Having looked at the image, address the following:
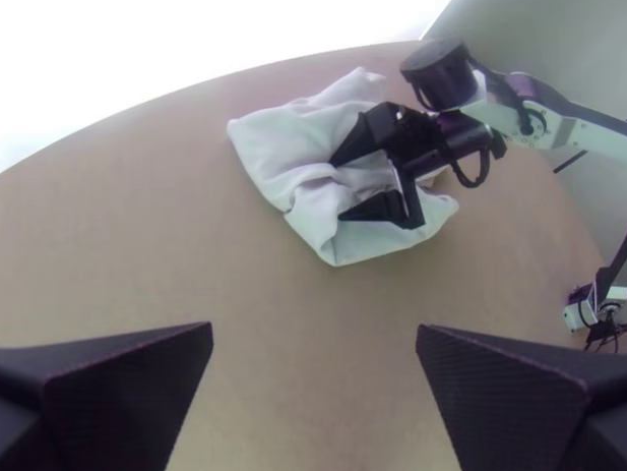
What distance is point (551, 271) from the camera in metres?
0.568

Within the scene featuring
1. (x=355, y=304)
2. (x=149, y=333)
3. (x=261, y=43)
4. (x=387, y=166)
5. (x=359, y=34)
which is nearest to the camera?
(x=149, y=333)

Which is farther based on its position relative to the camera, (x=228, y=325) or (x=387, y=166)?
(x=387, y=166)

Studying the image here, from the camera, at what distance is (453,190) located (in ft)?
1.772

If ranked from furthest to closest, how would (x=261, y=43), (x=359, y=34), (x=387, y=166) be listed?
(x=359, y=34)
(x=261, y=43)
(x=387, y=166)

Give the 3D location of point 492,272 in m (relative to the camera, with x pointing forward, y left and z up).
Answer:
(0.504, -0.284, -0.057)

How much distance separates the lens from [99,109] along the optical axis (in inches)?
23.65

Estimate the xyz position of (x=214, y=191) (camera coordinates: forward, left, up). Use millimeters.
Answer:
(399, 116, 52)

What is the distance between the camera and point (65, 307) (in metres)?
0.292

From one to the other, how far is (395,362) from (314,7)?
0.780m

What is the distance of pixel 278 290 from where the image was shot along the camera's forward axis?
38.0 centimetres

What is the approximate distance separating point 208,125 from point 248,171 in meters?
0.089

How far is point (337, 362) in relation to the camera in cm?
37.1

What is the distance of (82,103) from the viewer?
0.556m

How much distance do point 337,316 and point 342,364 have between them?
0.055 meters

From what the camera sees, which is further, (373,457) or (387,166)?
(387,166)

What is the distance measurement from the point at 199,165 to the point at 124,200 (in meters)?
0.101

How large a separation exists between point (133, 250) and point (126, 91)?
1.527 feet

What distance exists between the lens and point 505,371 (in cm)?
6.2

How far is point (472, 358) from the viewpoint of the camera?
0.076 metres

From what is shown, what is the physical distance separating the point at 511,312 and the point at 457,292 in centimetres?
12.3

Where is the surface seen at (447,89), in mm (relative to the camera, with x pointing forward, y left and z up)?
(286, -123, 135)

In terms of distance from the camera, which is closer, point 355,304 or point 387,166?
point 355,304
